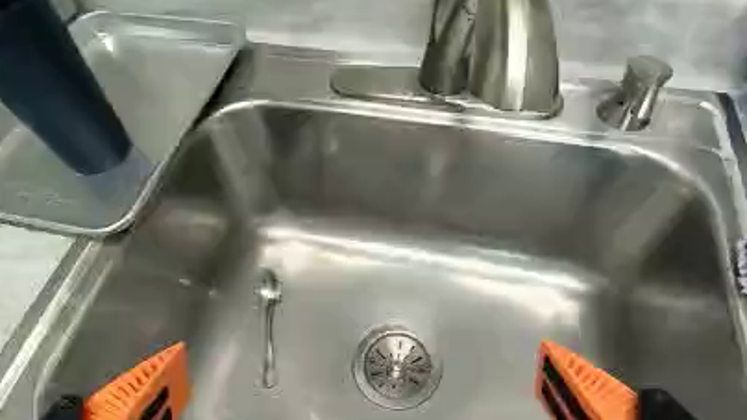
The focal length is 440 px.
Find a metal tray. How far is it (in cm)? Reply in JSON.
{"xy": [159, 67], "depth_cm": 55.0}
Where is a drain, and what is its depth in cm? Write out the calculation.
Position in the image: (398, 372)
Endpoints: (363, 339), (425, 400)
Span in pixels = √((425 − 363)² + (400 − 339)²) = 87 px
Actual span ≈ 10.8 cm
Distance = focal length × actual span ÷ span in pixels = 440 × 10.8 ÷ 87 = 54.6 cm
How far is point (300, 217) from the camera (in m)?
0.640
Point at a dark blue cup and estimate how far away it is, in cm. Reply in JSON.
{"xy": [6, 32], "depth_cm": 32.5}
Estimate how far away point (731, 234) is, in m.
0.393
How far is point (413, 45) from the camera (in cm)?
54.5
